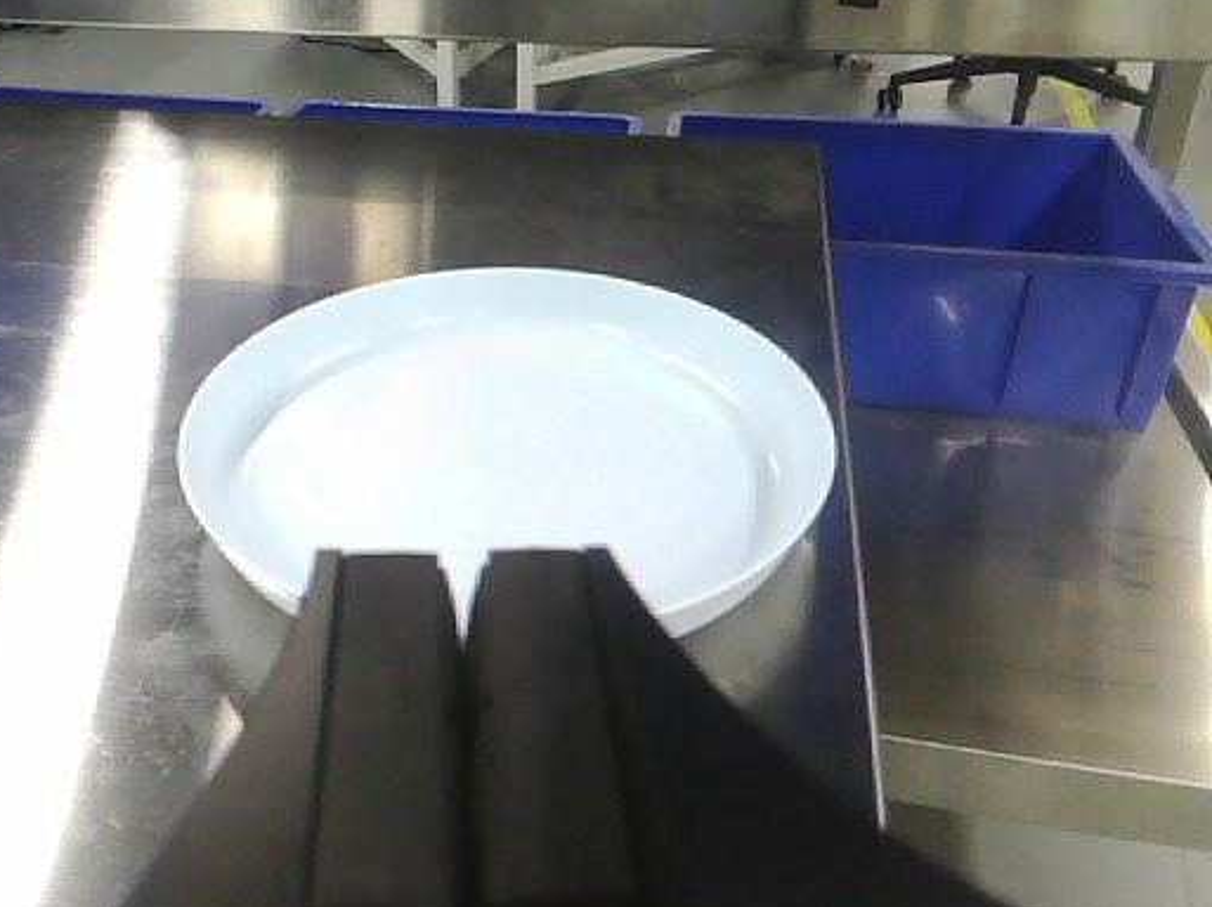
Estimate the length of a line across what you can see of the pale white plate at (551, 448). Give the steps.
Actual size ≈ 18.2 cm
Edge pixels: (182, 426), (833, 465)
Apparent size = sqrt((833 - 182)^2 + (465 - 426)^2) = 652 px
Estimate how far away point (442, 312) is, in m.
0.42
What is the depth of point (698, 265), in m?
0.46
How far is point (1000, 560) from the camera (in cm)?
87.8
